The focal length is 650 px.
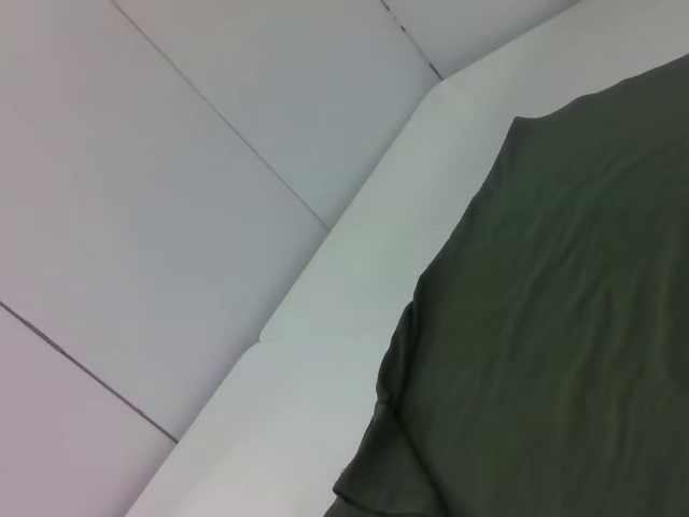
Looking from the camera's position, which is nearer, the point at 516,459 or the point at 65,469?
the point at 516,459

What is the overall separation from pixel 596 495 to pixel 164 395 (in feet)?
2.065

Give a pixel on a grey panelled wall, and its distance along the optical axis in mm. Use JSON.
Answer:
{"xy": [215, 162], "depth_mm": 921}

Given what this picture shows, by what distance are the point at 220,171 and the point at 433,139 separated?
0.315 meters

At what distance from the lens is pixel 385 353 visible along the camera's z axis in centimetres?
55.6

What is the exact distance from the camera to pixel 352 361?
2.108 feet

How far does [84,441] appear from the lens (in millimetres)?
784

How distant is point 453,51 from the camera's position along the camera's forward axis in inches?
44.50

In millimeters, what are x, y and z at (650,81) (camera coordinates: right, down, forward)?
(276, -166, 606)

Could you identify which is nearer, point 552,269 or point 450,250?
point 552,269

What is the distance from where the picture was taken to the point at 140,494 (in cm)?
78.2

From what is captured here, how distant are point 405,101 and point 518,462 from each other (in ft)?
2.810

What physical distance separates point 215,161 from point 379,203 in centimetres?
23.9

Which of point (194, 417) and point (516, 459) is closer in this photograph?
point (516, 459)

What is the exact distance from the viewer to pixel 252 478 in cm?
61.6

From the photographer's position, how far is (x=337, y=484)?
1.419 feet

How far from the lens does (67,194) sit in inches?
31.57

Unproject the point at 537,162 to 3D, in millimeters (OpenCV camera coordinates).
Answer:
(186, -99, 653)
